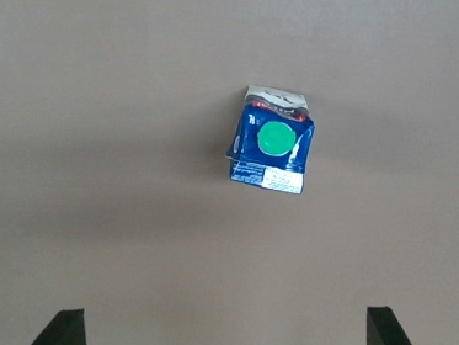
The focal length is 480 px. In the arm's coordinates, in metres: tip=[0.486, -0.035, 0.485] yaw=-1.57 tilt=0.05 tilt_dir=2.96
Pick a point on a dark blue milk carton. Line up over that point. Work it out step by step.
Dark blue milk carton: pixel (270, 149)
Going straight down, the gripper lands at: (245, 155)
Offset right in the picture ~ 0.023 m
Offset up in the picture ~ 0.006 m
Picture right, in the arm's axes = (cos(yaw), sin(yaw)) = (cos(-1.57), sin(-1.57)) = (0.001, -1.000)
Picture up, in the arm's axes = (-sin(yaw), cos(yaw)) = (1.000, 0.001)
Move = offset right * picture right + offset up * picture up = 0.023 * (0.001, -1.000) + 0.006 * (1.000, 0.001) = (0.006, -0.023) m
New position = tip + move = (0.486, -0.035) + (0.006, -0.023) = (0.492, -0.058) m
Distance to move = sqrt(0.006**2 + (-0.023)**2) = 0.024 m
Lined up to begin with (within 0.02 m)? 0.024 >= 0.02, so no
